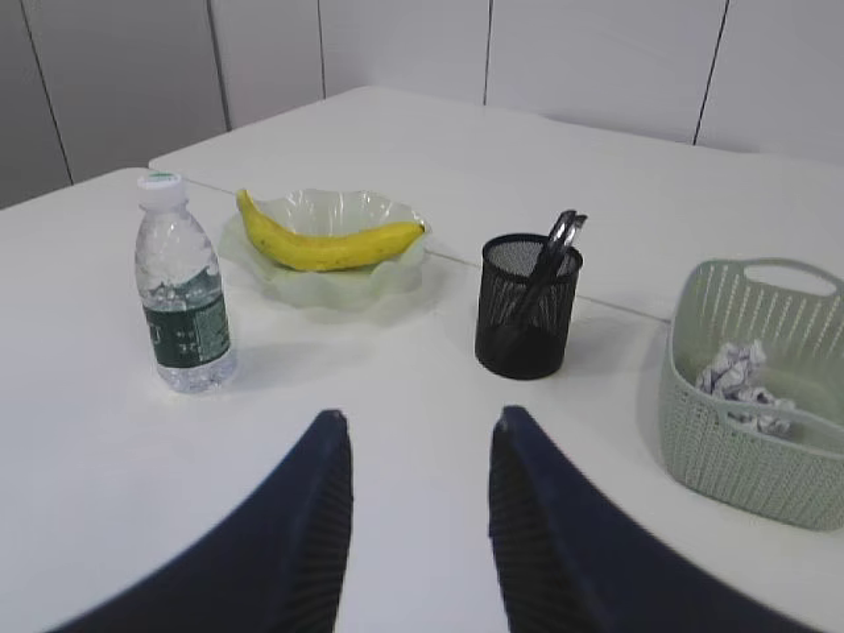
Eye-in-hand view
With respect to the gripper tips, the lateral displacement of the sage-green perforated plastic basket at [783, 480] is 22.8 centimetres right.
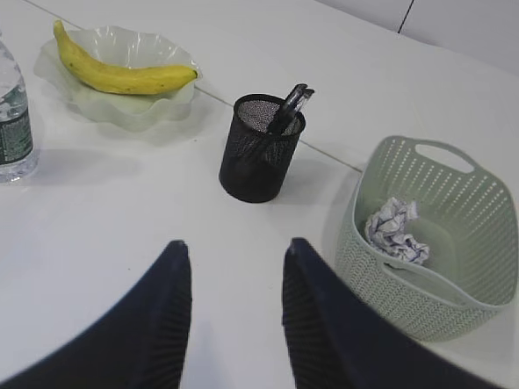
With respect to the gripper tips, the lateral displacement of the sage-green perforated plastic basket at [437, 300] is 17.0 centimetres right.
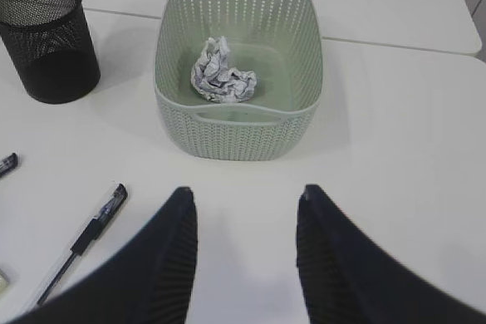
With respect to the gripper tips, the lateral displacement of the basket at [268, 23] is 3.7 centimetres right.
